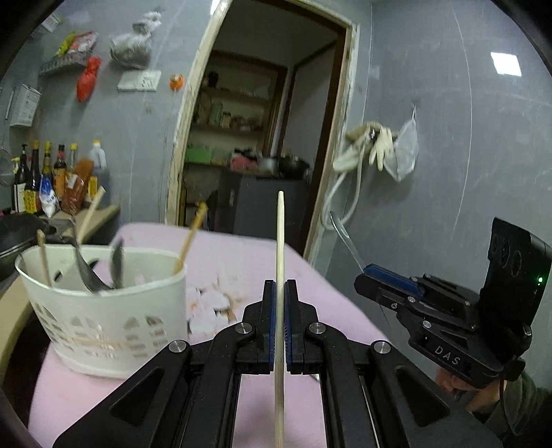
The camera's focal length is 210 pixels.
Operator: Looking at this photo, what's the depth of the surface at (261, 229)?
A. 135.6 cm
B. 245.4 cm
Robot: A.
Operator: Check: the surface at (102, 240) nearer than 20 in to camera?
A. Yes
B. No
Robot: B.
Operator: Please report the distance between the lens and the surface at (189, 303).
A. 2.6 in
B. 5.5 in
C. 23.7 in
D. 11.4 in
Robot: D.
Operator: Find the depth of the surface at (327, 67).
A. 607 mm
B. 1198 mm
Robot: B.
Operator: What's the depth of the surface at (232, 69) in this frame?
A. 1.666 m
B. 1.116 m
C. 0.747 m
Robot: A.
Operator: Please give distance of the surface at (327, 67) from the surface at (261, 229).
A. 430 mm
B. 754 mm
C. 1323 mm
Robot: C.
